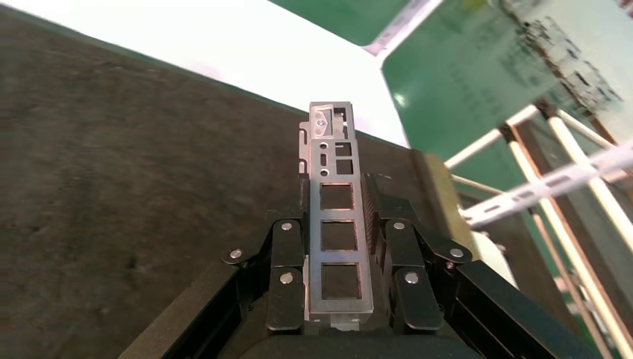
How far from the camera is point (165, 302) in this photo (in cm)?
17.3

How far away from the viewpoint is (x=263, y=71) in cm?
49.2

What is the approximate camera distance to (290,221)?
0.125m

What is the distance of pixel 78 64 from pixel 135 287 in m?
0.162

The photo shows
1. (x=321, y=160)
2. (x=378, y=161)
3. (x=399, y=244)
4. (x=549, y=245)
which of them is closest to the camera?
(x=399, y=244)

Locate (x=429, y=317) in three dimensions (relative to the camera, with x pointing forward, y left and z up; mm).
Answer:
(82, -28, -34)

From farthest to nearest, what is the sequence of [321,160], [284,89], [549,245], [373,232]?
1. [549,245]
2. [284,89]
3. [321,160]
4. [373,232]

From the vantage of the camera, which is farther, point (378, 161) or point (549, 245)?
point (549, 245)

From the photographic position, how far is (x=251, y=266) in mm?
105

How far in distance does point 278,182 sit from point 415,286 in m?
0.184

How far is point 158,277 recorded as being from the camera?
17.8cm

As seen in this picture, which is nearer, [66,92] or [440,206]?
[66,92]

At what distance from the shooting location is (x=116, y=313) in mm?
159

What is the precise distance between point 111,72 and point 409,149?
12.59 inches

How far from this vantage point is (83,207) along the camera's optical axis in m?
0.176

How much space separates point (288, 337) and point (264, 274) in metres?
0.045

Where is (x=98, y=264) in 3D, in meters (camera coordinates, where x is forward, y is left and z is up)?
(0.166, 0.113, -0.042)

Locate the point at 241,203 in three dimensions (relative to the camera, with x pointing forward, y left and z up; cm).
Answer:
(23.4, 5.4, -1.5)

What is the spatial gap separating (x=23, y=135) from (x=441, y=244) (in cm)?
22.4

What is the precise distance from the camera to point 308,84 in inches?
21.23

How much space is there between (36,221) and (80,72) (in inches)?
4.44

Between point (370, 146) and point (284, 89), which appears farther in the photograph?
point (284, 89)

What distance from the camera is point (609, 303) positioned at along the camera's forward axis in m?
0.714
